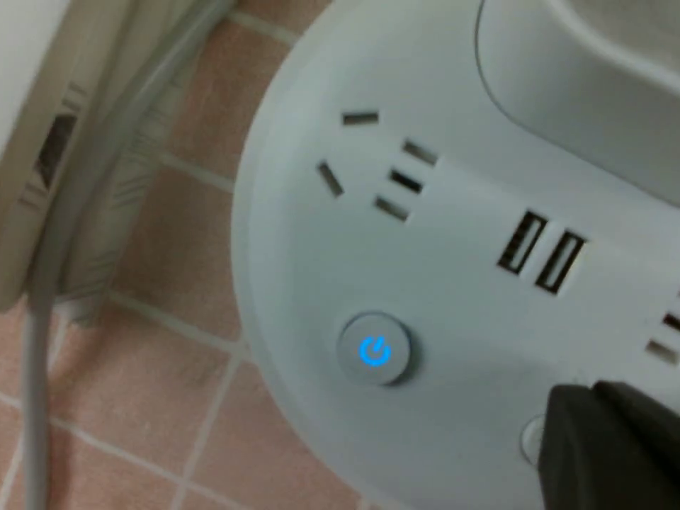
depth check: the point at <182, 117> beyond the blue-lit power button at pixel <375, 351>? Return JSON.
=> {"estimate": true}
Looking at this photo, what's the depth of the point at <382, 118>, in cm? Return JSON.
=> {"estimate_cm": 13.7}
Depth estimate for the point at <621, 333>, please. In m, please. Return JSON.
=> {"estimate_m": 0.138}
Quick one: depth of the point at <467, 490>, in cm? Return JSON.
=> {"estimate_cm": 14.6}
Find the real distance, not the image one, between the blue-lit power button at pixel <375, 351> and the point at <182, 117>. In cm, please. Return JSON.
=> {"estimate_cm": 8.2}
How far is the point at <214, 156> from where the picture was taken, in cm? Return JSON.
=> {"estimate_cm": 17.2}
